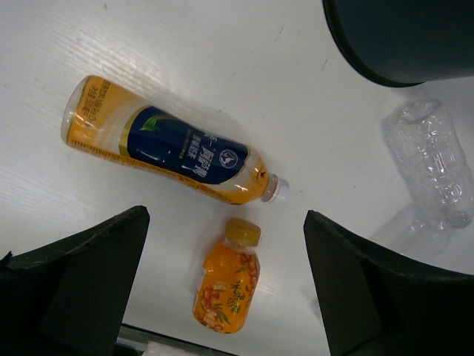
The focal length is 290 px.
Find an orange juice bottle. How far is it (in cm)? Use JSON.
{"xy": [231, 266], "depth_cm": 30.6}
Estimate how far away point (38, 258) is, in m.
0.080
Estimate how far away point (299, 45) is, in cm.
31.6
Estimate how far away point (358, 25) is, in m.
0.287
